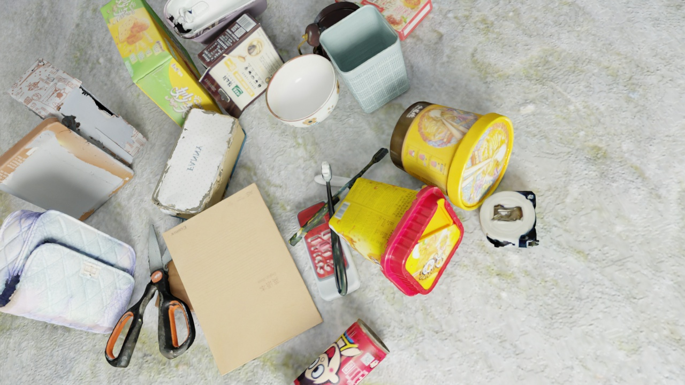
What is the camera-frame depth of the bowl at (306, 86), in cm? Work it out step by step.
Opposite edges: (301, 55), (301, 127)
Real size parallel to the image plane ≈ 10.9 cm
Size in pixels = 127 - 55 = 72 px
Focal length ≈ 490 px
Depth = focal length · real size / size in pixels = 490 · 10.9 / 72 = 74.2 cm
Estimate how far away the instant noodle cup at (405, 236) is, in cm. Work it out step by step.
Opposite edges: (353, 183), (446, 266)
Real size parallel to the image plane ≈ 15.0 cm
Size in pixels = √((446 - 353)² + (266 - 183)²) = 125 px
Depth = focal length · real size / size in pixels = 490 · 15.0 / 125 = 58.8 cm
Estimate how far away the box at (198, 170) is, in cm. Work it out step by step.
Opposite edges: (223, 114), (177, 217)
Real size parallel to the image plane ≈ 17.2 cm
Size in pixels = √((223 - 177)² + (217 - 114)²) = 113 px
Depth = focal length · real size / size in pixels = 490 · 17.2 / 113 = 74.6 cm
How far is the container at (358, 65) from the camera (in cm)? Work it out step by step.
Opposite edges: (344, 17), (395, 98)
Real size parallel to the image plane ≈ 13.6 cm
Size in pixels = √((395 - 344)² + (98 - 17)²) = 96 px
Depth = focal length · real size / size in pixels = 490 · 13.6 / 96 = 69.4 cm
